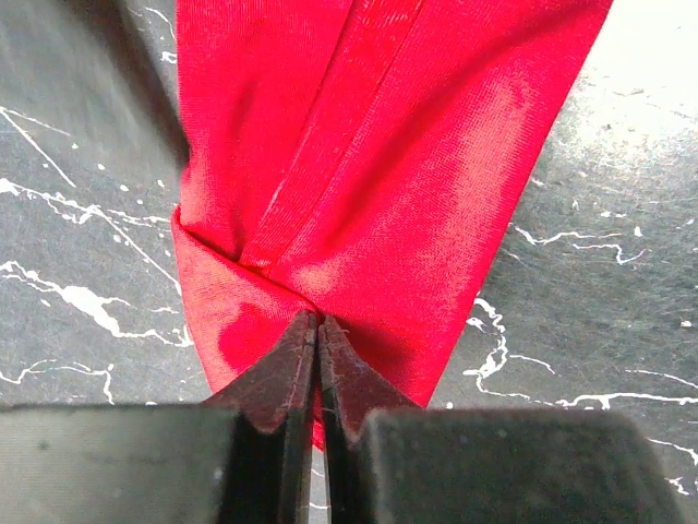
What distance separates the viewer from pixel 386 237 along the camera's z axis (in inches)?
5.04

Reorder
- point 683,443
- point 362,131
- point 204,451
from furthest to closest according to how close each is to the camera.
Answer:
point 683,443 → point 362,131 → point 204,451

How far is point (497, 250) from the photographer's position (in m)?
0.13

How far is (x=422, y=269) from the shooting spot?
12.9 centimetres

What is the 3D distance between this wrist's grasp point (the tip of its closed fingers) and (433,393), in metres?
0.04

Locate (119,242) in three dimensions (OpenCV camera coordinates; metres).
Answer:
(-0.082, -0.007, 0.164)

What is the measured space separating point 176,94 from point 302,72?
44 mm

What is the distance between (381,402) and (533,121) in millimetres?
75

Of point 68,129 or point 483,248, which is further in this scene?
point 68,129

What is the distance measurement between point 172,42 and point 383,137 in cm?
6.9

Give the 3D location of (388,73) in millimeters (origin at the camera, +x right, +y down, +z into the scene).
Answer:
(10, -46, 115)

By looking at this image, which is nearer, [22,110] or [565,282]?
[565,282]

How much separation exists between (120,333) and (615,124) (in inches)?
6.95

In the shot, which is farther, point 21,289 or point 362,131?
point 21,289

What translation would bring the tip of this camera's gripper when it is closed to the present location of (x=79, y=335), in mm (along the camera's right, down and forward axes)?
(-99, 11, 35)

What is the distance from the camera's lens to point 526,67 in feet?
0.36

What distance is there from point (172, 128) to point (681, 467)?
185mm

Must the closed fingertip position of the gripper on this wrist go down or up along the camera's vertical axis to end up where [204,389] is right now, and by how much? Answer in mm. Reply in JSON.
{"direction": "down", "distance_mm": 30}

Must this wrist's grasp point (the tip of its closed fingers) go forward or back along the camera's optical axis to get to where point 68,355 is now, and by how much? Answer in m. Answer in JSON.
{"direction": "forward", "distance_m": 0.041}

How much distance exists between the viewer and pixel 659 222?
0.12 m

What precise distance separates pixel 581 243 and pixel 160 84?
5.09 inches

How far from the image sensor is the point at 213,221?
0.14 m

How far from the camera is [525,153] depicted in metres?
0.12

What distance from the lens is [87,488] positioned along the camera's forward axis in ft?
0.10

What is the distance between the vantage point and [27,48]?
14.6 cm

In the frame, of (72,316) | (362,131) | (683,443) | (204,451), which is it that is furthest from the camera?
(72,316)

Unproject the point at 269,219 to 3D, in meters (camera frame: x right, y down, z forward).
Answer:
(-0.023, -0.012, 0.136)
